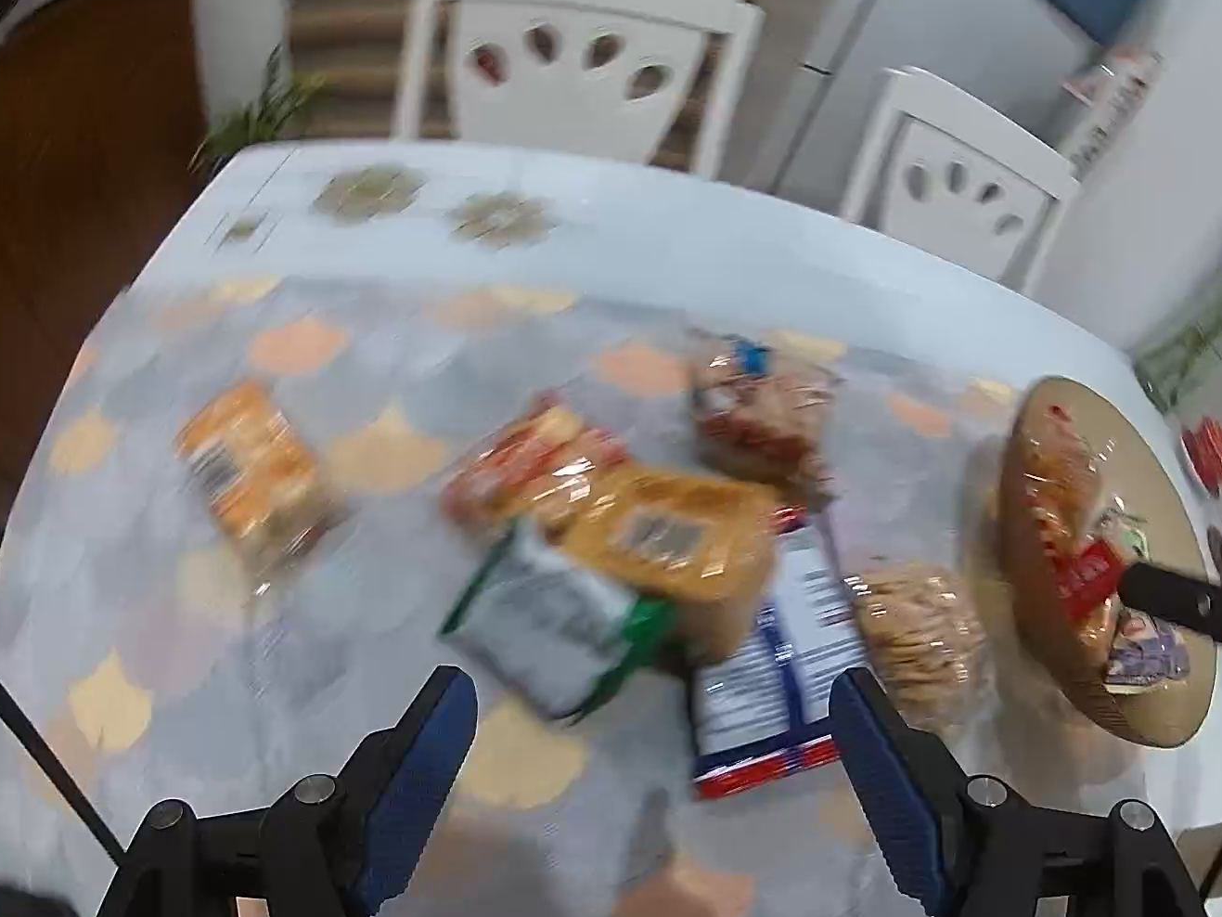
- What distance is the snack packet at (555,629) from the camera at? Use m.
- Close to 0.193 m.
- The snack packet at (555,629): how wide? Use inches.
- Something like 2.6 in.
